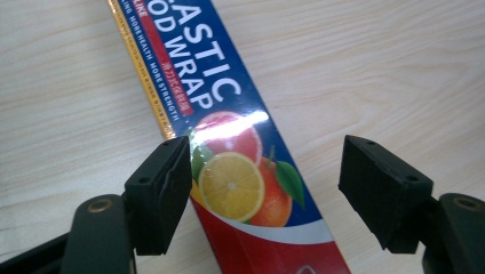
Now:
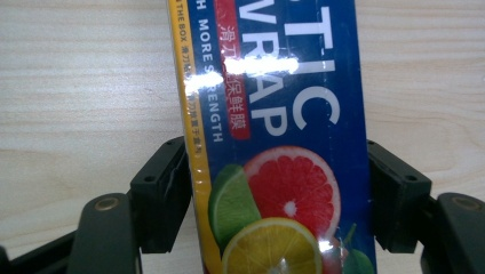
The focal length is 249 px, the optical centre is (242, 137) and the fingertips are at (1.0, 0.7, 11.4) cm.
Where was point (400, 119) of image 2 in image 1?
[310, 99]
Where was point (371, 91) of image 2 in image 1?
[282, 88]
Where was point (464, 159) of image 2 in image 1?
[365, 112]
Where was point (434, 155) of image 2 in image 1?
[343, 116]
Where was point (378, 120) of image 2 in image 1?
[295, 104]
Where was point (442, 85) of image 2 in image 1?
[327, 71]
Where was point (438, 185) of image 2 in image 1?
[356, 134]
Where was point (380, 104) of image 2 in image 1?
[292, 94]
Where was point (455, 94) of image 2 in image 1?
[338, 74]
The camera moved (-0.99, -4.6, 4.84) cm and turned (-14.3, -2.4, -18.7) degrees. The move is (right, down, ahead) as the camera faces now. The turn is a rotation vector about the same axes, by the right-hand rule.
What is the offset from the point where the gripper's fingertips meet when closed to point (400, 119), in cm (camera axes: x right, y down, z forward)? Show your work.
Match in image 1: (310, 99)
Lens distortion: small
Corrected for the turn = (310, 99) rotated by (14.3, 2.4, 18.7) degrees = (346, 60)
Shift in y = 60 - 119 = -59 px
Pixels from centre = 60 - 137 = -77 px
Depth = (focal length * move down - pixels from centre * move ahead) / shift = (249 * (-4.6) - (-77) * 4.84) / (-59) = (-1145.4 - (-372.68)) / (-59) = -772.72 / (-59) = 13.1 cm
Right of the camera = (x - centre x) * depth / focal length = (400 - 242) * 13.1 / 249 = 8.3 cm
Down from the camera = (y - centre y) * depth / focal length = (119 - 137) * 13.1 / 249 = -0.9 cm
From the fingertips = (right, down, depth) - fingertips = (8.3, -0.9, 13.1) - (1.0, 0.7, 11.4) = (7.3, -1.6, 1.7) cm
Between the fingers? no
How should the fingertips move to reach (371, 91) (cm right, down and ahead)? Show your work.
Match in image 1: (282, 88)
Lens distortion: small
Corrected for the turn = (282, 88) rotated by (14.3, 2.4, 18.7) degrees = (322, 38)
Shift in y = 38 - 91 = -53 px
Pixels from centre = 38 - 137 = -99 px
Depth = (focal length * move down - pixels from centre * move ahead) / shift = (249 * (-4.6) - (-99) * 4.84) / (-53) = (-1145.4 - (-479.16)) / (-53) = -666.24 / (-53) = 12.6 cm
Right of the camera = (x - centre x) * depth / focal length = (371 - 242) * 12.6 / 249 = 6.5 cm
Down from the camera = (y - centre y) * depth / focal length = (91 - 137) * 12.6 / 249 = -2.3 cm
From the fingertips = (right, down, depth) - fingertips = (6.5, -2.3, 12.6) - (1.0, 0.7, 11.4) = (5.5, -3.0, 1.2) cm
Between the fingers? no
